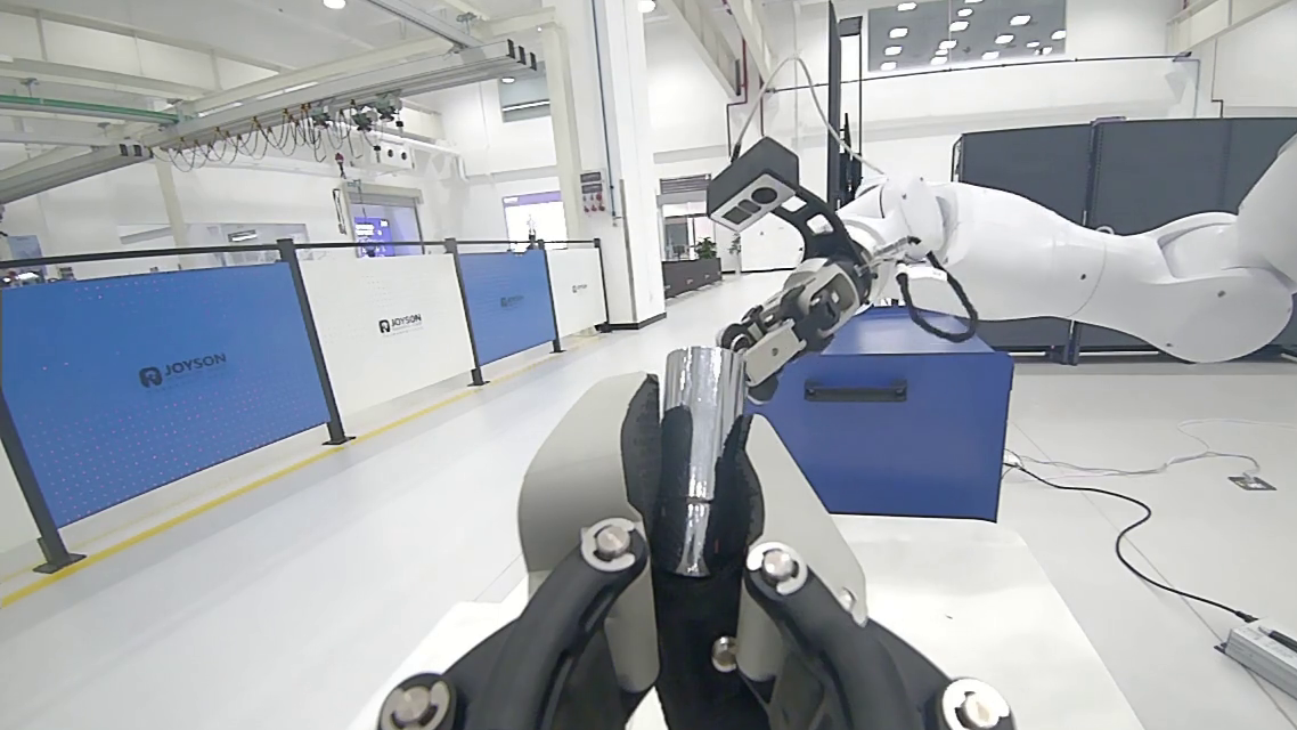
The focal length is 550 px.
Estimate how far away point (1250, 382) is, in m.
3.178
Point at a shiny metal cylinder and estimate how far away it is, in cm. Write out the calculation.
Position in the image: (701, 378)
Edges: (693, 576), (707, 346)
Size in pixels = sqrt((707 - 693)^2 + (576 - 346)^2) = 230 px
Real size: about 5.1 cm
Depth = focal length * real size / size in pixels = 550 * 5.1 / 230 = 12.2 cm
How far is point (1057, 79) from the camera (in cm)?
639.1
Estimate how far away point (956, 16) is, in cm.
657.1
